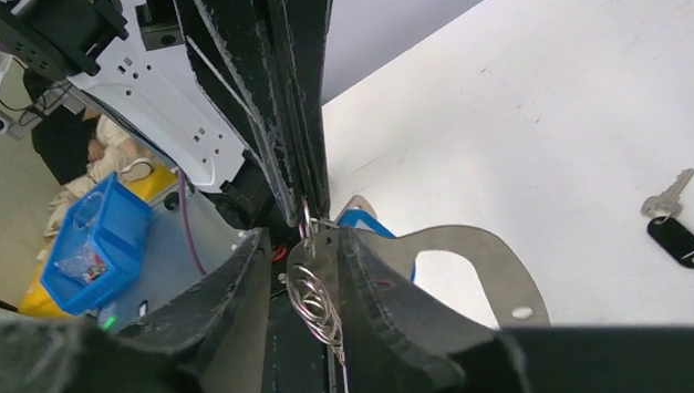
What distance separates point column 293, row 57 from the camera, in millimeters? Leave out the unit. 148
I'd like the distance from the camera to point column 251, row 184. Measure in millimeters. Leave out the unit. 645
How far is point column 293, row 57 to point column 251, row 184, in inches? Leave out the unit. 20.1
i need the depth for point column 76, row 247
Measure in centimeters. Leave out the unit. 89.9
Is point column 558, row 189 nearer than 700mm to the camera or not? Yes.
